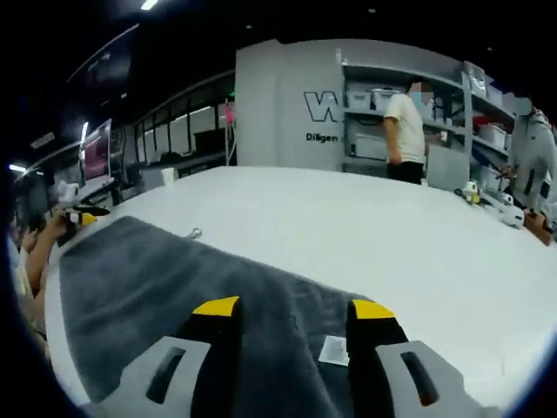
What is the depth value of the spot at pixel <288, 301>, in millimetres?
about 195 mm
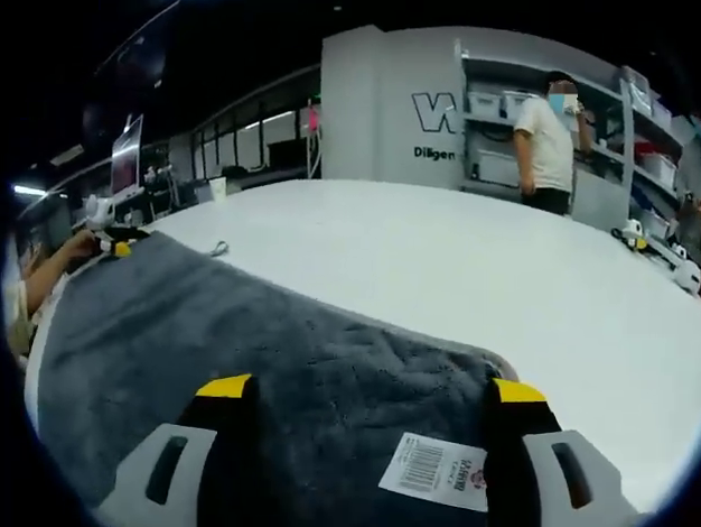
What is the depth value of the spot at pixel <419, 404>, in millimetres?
about 99 mm
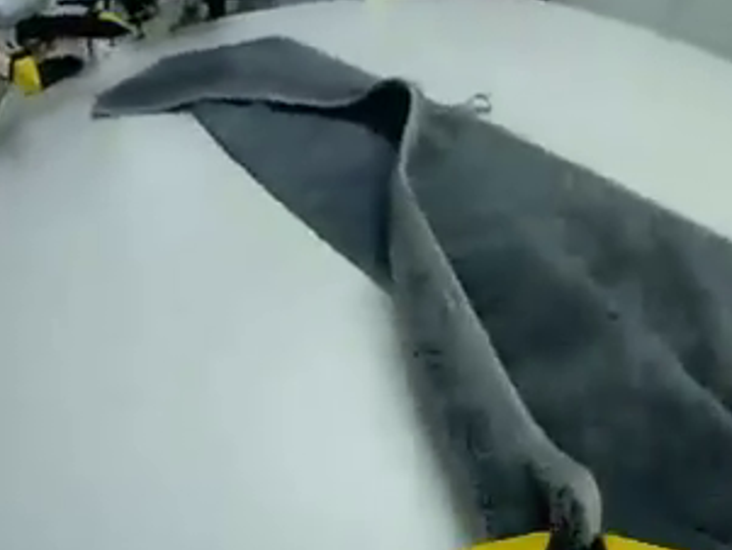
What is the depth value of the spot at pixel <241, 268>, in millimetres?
about 262 mm
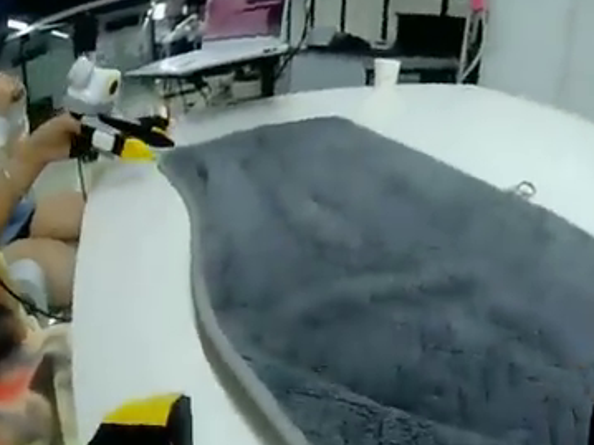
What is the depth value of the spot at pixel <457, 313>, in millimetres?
about 198 mm
